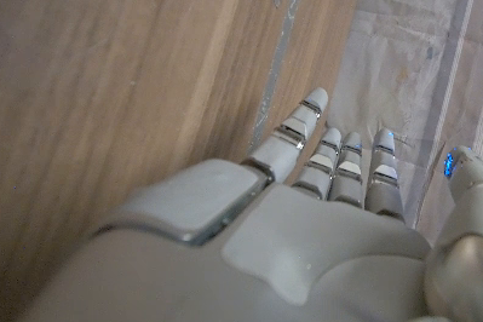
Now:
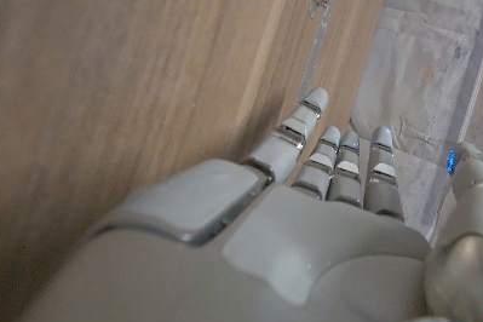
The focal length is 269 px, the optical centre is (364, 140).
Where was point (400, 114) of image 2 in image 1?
[376, 114]
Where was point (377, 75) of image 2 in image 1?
[351, 77]
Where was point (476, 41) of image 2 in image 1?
[447, 42]
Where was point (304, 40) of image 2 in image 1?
[269, 30]
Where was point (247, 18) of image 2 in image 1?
out of view
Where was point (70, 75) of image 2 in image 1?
out of view
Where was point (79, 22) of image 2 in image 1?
out of view
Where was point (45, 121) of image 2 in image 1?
out of view
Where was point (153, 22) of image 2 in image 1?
out of view
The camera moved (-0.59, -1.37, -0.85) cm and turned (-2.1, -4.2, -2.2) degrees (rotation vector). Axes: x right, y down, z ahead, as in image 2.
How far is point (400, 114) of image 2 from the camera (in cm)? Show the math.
In image 1: (376, 114)
Lens distortion: small
With the camera's turn undone = (376, 114) rotated by (2.1, 4.2, 2.2) degrees = (397, 105)
Parallax in y = 105 - 114 = -9 px, too small to triangulate
Depth ≈ 49.0 cm
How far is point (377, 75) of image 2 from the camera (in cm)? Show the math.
In image 1: (351, 77)
Lens distortion: small, but non-square pixels can throw off triangulation
Depth ≈ 49.9 cm
